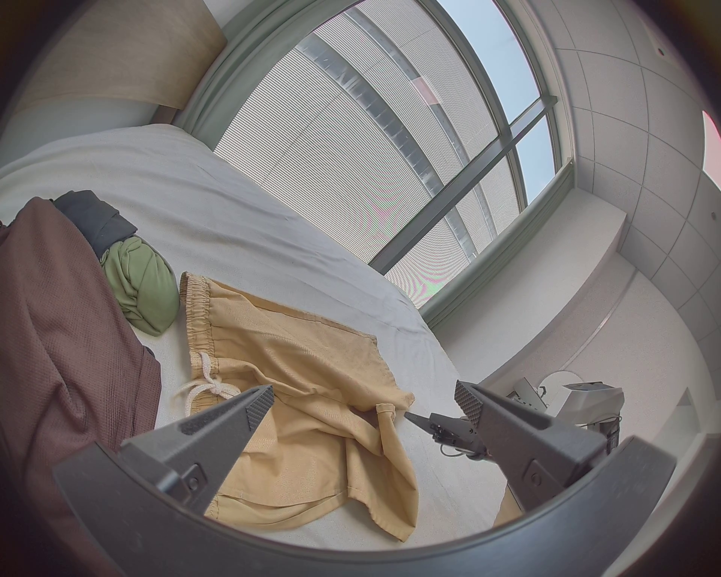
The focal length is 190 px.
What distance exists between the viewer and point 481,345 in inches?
68.43

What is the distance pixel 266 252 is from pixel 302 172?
30.90 inches

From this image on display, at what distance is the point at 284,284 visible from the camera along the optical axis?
1.413 feet

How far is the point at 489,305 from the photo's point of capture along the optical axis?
1.811 m

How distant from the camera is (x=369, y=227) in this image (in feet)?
4.493

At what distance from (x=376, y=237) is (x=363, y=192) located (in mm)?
374

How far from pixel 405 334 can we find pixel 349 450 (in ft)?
2.119

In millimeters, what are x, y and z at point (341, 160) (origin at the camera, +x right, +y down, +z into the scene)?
(-108, -755, 1007)

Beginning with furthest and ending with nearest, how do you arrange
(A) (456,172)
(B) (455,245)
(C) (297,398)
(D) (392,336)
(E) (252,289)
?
(B) (455,245) > (A) (456,172) > (D) (392,336) > (E) (252,289) > (C) (297,398)

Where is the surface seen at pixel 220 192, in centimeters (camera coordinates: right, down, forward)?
(-42.7, -29.9, 47.7)

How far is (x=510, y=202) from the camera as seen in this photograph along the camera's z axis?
5.121 feet

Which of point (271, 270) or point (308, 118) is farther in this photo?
point (308, 118)

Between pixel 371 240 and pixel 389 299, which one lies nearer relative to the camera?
pixel 389 299

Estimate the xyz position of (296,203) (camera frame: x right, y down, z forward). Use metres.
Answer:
(-0.388, -0.524, 1.088)

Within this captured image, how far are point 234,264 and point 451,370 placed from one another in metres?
1.131

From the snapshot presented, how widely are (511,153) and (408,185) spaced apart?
3.751ft

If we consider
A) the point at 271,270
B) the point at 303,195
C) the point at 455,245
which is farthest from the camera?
the point at 455,245

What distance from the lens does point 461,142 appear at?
3.621 feet

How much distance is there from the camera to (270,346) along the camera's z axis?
20.3 cm

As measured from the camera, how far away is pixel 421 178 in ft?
4.013

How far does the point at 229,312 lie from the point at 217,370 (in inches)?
2.58

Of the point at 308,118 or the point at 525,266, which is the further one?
the point at 525,266

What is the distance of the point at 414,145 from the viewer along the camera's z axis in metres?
1.058
